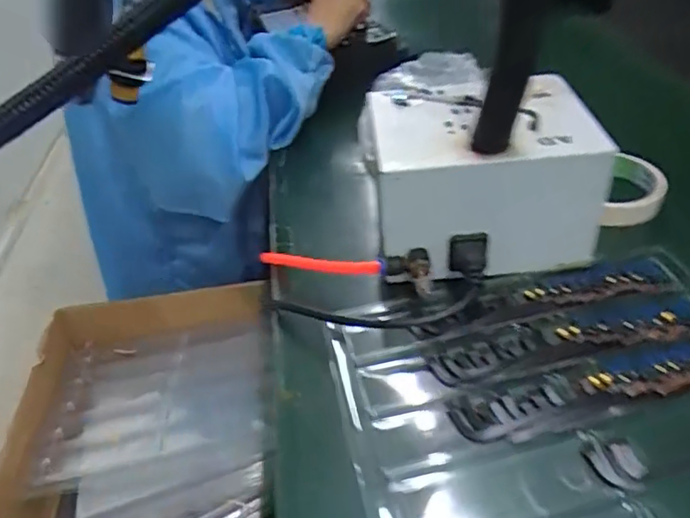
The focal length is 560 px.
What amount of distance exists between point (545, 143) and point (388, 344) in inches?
6.88

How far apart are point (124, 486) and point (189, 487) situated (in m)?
0.066

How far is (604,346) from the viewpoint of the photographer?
14.62 inches

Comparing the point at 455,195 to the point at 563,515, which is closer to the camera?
the point at 563,515

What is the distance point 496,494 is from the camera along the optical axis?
0.306m

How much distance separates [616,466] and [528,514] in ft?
0.192

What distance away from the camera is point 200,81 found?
56.5 centimetres

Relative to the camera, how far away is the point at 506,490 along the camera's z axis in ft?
1.006

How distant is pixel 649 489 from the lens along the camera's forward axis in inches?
11.84

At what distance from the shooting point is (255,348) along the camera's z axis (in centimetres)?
69.2

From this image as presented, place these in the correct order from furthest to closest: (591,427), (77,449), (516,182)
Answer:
(77,449), (516,182), (591,427)

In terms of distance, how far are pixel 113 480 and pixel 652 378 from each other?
1.628 feet

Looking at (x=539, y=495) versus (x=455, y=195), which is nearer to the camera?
(x=539, y=495)

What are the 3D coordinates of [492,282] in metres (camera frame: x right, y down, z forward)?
(0.111, 0.018, 0.424)

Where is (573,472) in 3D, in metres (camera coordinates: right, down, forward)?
(0.126, 0.117, 0.311)

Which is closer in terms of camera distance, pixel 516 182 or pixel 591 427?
pixel 591 427

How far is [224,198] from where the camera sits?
0.618 metres

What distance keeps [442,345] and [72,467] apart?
42.3 cm

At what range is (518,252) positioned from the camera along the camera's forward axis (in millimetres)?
420

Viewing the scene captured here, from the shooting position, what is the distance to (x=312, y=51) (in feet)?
2.110

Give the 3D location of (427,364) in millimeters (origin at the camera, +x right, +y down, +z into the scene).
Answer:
(56, 71, 379)

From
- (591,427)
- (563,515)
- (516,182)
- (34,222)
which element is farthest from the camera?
(34,222)

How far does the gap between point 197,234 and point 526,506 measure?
1.896ft
